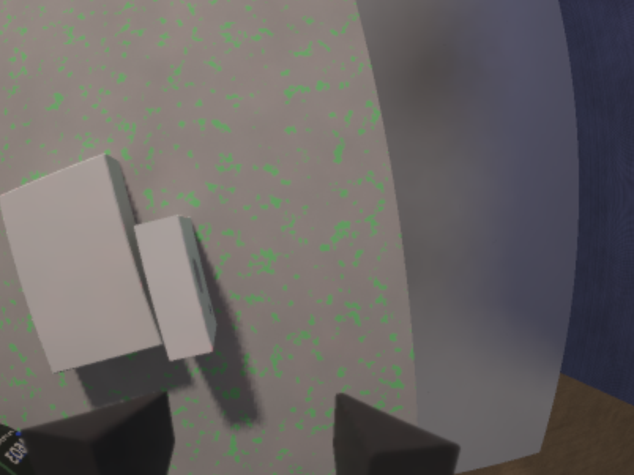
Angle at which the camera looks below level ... 78 degrees
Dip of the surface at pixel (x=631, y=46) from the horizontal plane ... 90 degrees
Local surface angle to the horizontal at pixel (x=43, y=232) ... 0 degrees
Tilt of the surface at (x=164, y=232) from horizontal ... 0 degrees
